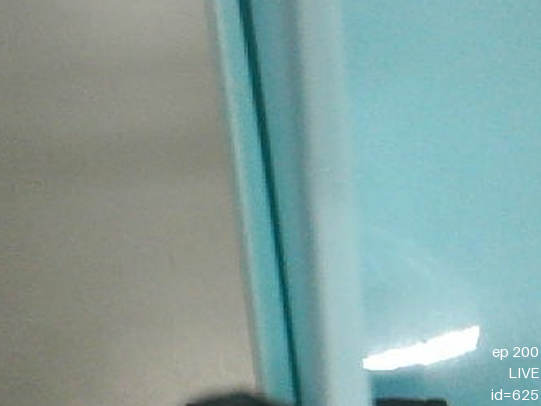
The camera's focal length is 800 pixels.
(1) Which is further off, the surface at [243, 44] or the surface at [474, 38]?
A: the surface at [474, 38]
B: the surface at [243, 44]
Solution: A
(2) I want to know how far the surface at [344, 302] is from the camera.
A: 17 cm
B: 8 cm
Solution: B
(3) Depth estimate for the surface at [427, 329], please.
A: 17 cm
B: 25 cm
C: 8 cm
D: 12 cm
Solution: A
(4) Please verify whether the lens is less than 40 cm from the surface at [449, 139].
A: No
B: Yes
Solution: B
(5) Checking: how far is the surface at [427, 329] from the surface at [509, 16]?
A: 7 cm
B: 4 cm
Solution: A
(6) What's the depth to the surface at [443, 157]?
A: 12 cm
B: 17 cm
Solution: B
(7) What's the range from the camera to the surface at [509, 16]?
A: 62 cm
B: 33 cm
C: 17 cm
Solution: C
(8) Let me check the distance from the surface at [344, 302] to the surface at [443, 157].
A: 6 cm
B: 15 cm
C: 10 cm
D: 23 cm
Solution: C
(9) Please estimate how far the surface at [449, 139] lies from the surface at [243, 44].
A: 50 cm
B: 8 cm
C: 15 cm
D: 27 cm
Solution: B
